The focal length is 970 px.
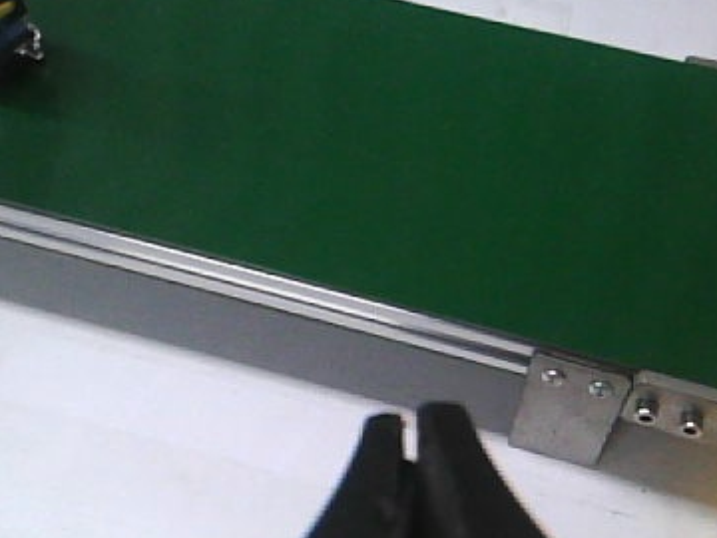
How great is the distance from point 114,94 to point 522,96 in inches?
6.32

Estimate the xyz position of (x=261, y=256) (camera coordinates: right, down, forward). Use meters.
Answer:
(-0.034, -0.005, 0.342)

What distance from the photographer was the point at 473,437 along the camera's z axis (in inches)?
4.12

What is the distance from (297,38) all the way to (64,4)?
98 millimetres

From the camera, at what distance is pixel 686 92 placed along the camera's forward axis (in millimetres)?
383

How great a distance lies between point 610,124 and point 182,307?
191mm

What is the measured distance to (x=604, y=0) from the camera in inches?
19.98

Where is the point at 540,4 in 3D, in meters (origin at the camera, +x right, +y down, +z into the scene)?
(0.097, -0.140, 0.507)

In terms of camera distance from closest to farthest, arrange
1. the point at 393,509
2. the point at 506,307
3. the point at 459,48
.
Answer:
the point at 393,509
the point at 506,307
the point at 459,48

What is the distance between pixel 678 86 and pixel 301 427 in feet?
0.66

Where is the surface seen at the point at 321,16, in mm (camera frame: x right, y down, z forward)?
(-16, -107, 410)

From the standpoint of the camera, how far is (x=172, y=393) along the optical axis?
0.39 metres

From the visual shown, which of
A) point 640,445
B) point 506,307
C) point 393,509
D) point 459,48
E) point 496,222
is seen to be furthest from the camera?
point 459,48

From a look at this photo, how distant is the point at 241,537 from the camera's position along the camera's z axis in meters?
0.36

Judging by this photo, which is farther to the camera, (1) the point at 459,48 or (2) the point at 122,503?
(1) the point at 459,48

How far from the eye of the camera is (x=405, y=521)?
9.0cm

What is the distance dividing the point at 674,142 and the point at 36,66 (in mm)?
252

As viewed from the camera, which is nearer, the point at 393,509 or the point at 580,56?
the point at 393,509

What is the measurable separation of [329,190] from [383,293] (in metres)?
0.05

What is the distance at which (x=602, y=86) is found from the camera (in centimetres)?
38.6

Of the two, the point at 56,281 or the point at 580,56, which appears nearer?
the point at 580,56

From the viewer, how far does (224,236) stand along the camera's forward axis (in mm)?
347

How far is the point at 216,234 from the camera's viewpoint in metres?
0.35
